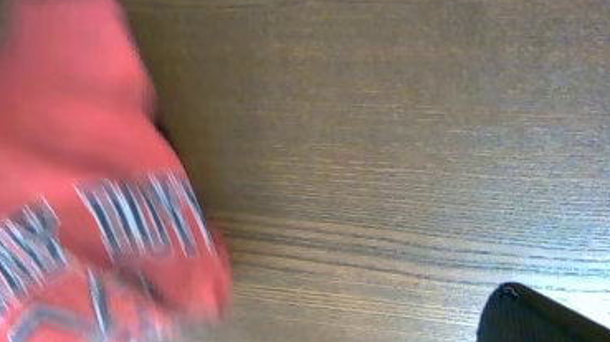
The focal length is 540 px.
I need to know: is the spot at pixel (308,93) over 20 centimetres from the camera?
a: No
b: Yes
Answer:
b
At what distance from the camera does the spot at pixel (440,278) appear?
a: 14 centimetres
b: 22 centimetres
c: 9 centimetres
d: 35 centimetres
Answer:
d
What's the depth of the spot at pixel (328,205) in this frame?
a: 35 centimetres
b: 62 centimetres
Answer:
a
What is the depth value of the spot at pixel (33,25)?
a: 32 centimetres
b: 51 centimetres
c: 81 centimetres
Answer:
a
